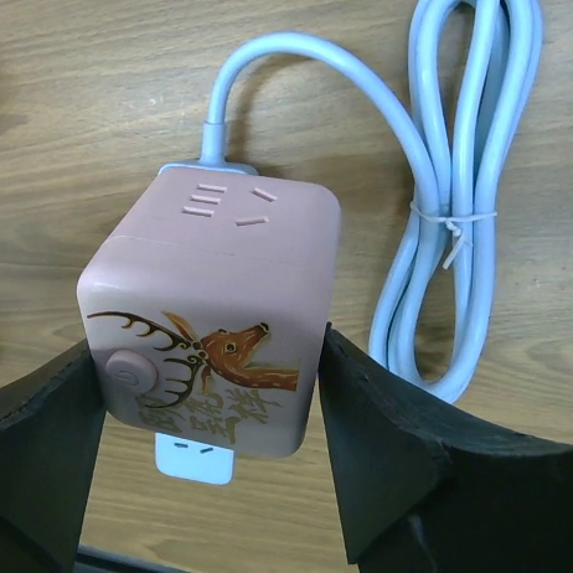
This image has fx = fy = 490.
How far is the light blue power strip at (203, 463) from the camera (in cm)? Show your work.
Actual size ~ 4.4 cm
Endpoints: (155, 452), (232, 470)
Size in pixels = sqrt((232 - 155)**2 + (470 - 452)**2) = 79 px
Distance = focal length * actual size / size in pixels = 490 * 4.4 / 79 = 27.3 cm
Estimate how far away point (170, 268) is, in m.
0.11
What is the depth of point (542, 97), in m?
0.18
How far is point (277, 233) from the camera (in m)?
0.12
